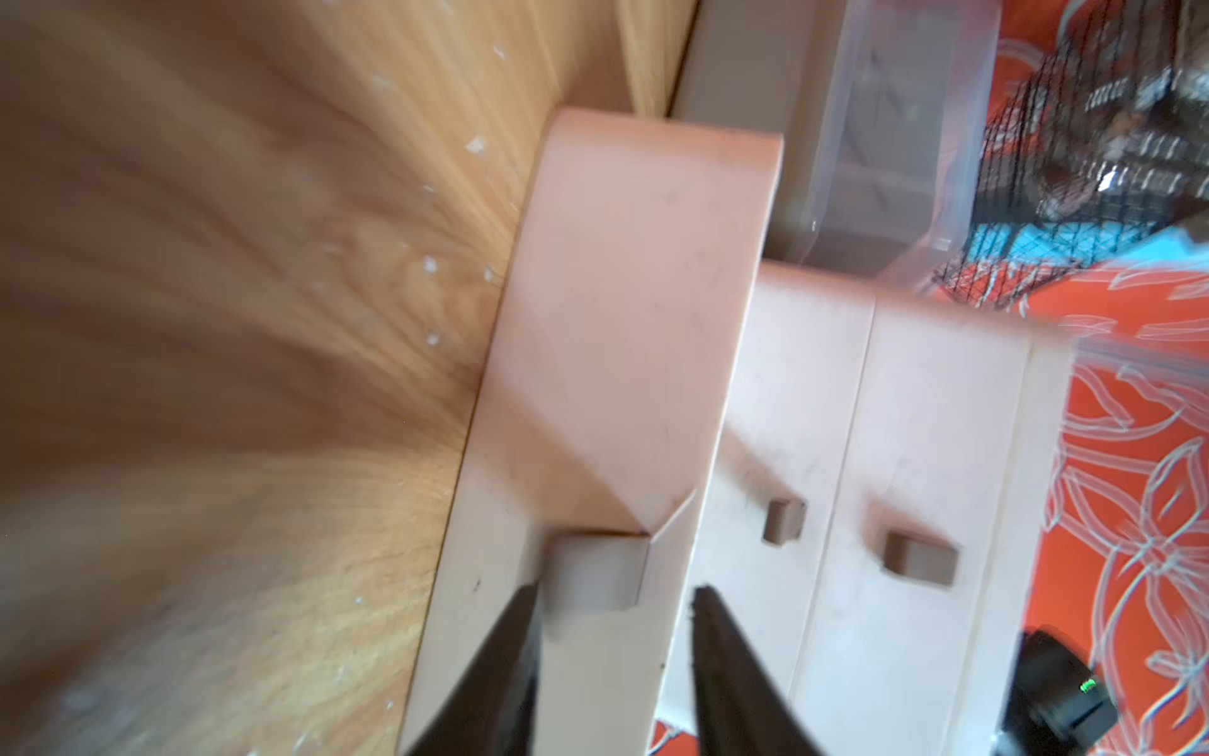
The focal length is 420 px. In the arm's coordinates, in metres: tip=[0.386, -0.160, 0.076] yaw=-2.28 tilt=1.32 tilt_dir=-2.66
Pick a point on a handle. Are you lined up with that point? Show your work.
Handle: at (596, 573)
Where the gripper would land if lowered straight down: (384, 534)
Error right in the picture: about 0.011 m
Error up in the picture: about -0.017 m
Picture right, in the arm's axes = (cos(yaw), sin(yaw)) = (cos(-2.28), sin(-2.28)) = (-0.651, -0.759)
Picture up, in the arm's axes = (-sin(yaw), cos(yaw)) = (0.759, -0.651)
Move = error right * picture right + error up * picture up = 0.011 * (-0.651, -0.759) + (-0.017) * (0.759, -0.651) = (-0.020, 0.003) m
Target = tip + move = (0.386, -0.160) + (-0.020, 0.003) = (0.366, -0.157) m
Length of the move = sqrt((-0.020)^2 + 0.003^2) = 0.02022 m
Lined up (within 0.02 m)? 0.02022 >= 0.02, so no
